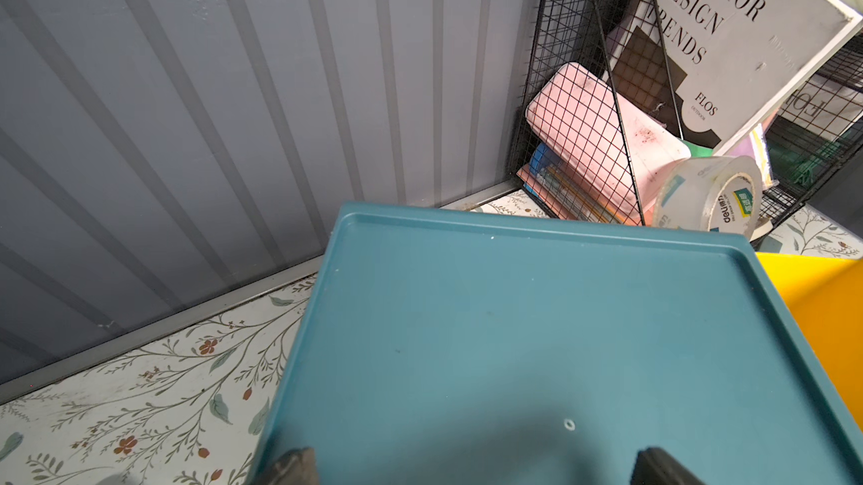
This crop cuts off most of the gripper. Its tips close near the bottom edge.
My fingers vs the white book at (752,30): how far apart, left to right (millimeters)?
right 244 mm
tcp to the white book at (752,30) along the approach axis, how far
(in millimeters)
285 mm
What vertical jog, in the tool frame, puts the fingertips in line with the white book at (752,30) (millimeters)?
up 133 mm
